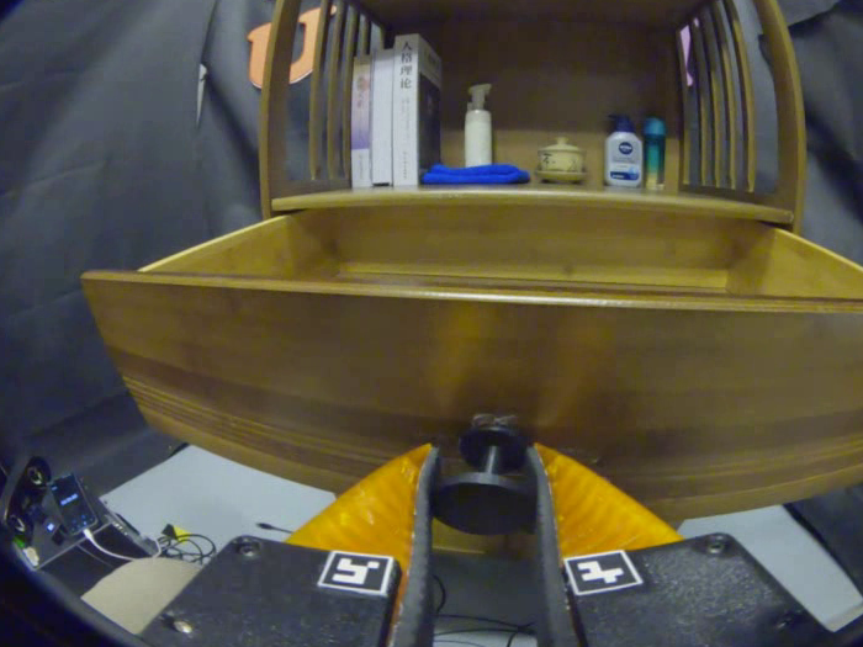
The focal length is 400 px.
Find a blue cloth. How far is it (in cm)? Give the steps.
Pixel: (481, 173)
Edge pixels: (423, 174), (528, 174)
Span in pixels = 528 − 423 = 105 px
True span ≈ 15.1 cm
Distance from the camera = focal length × true span ÷ span in pixels = 400 × 15.1 ÷ 105 = 57.5 cm
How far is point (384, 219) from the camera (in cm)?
42.7
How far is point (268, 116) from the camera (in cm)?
33.5
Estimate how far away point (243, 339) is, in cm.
14.6
